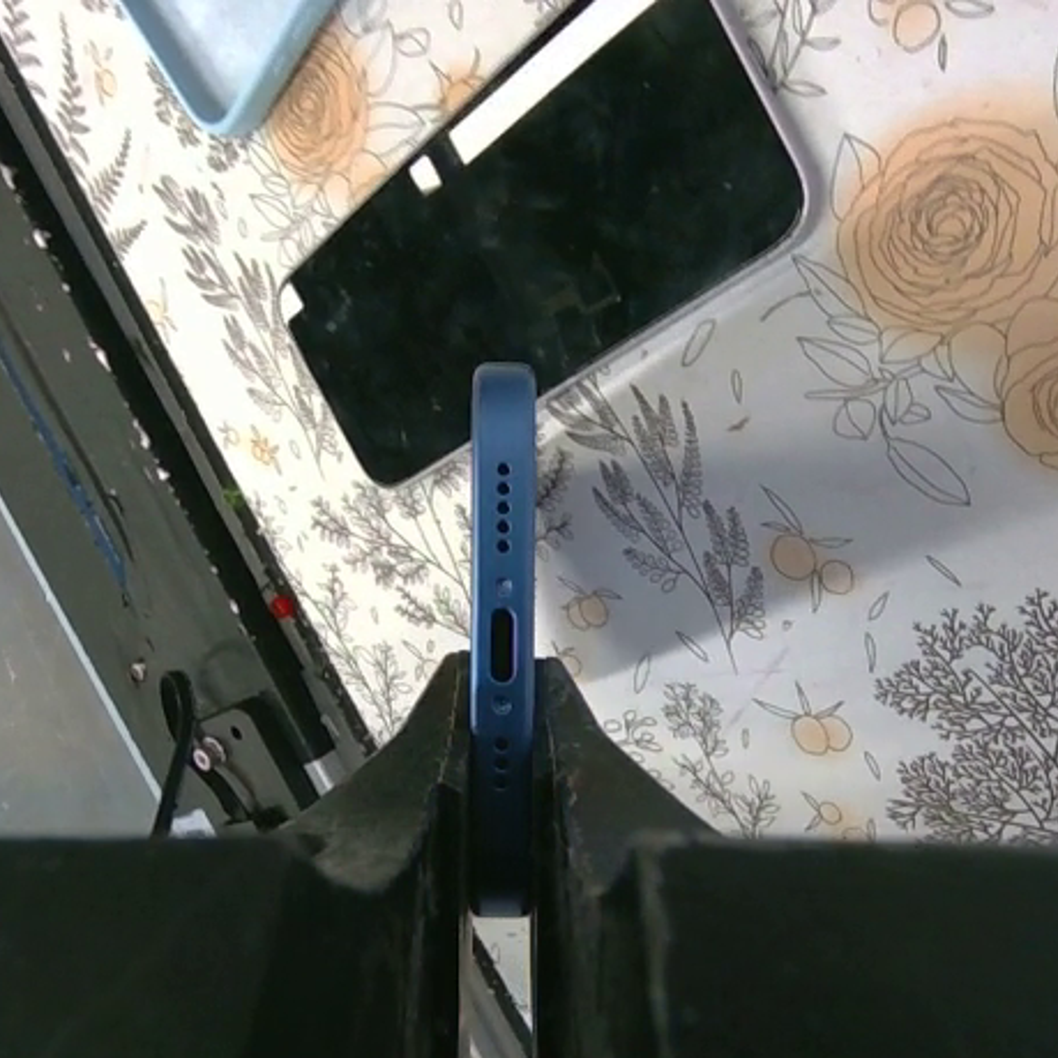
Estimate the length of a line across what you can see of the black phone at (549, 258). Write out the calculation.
True size: about 5.7 cm
Endpoints: (483, 151), (607, 350)
Apparent size = sqrt((607 - 483)^2 + (350 - 151)^2) = 234 px
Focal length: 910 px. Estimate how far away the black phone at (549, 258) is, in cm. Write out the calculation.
Depth = focal length * true size / apparent size = 910 * 5.7 / 234 = 22.2 cm
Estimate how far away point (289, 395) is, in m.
0.292
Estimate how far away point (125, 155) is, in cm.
29.8
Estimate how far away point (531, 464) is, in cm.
10.7
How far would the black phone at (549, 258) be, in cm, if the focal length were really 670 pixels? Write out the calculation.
Depth = focal length * true size / apparent size = 670 * 5.7 / 234 = 16.3 cm
